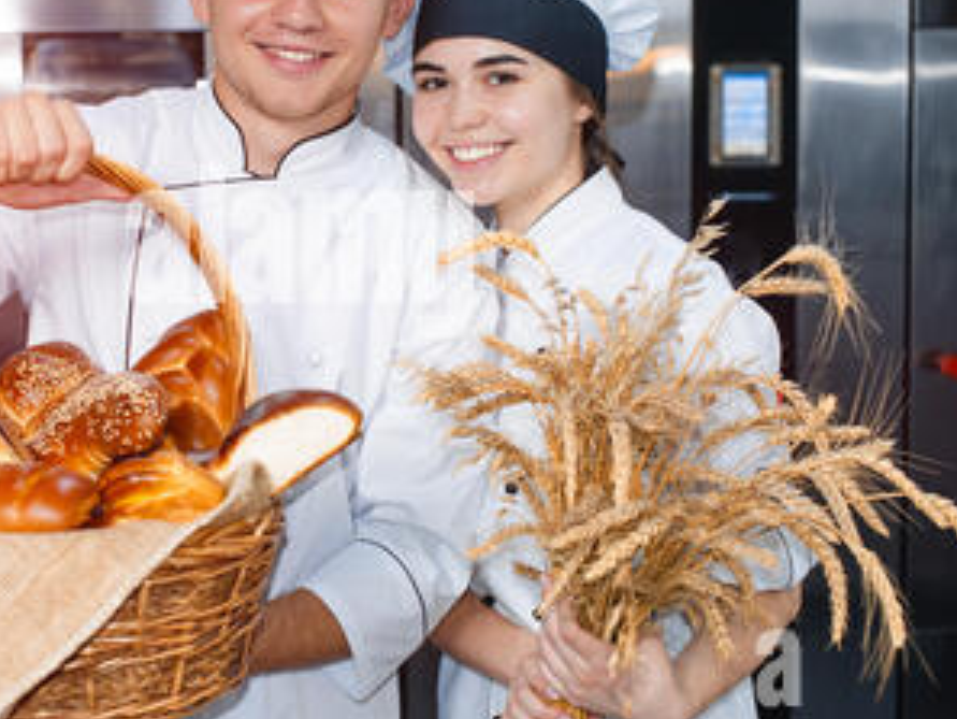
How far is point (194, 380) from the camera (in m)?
0.853
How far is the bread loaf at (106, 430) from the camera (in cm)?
77.8
